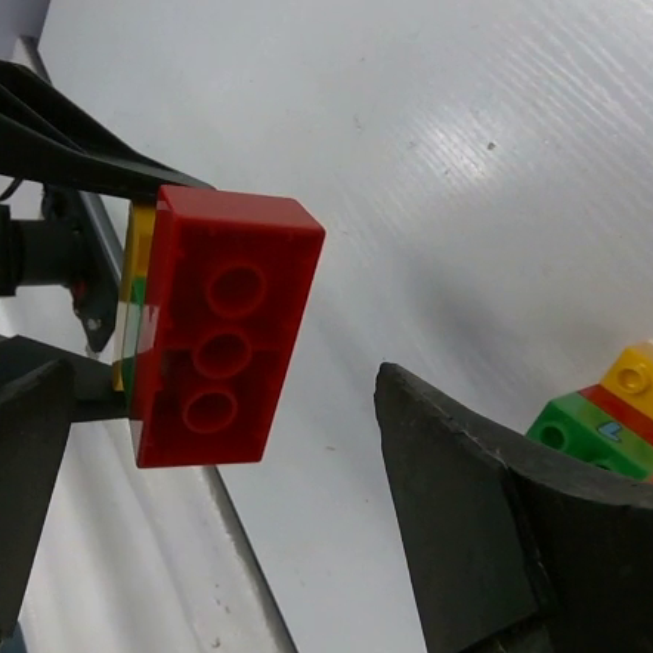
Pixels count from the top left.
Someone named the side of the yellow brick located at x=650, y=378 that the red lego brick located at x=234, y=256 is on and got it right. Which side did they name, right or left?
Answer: left
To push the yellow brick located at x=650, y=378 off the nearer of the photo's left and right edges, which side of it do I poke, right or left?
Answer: left
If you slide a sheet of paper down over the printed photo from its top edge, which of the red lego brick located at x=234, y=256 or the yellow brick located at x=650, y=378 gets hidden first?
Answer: the red lego brick
